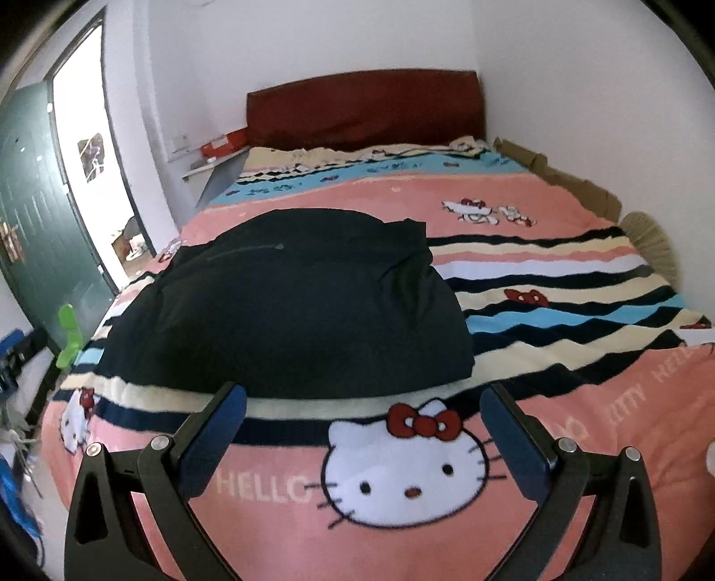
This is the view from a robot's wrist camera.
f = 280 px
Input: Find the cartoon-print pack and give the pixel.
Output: Can't see any cartoon-print pack
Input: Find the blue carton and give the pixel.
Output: No blue carton in this image
Input: What's the range from the camera to the dark garment near 294,308? A rough figure will do. Spell it out.
Output: Twenty-nine centimetres
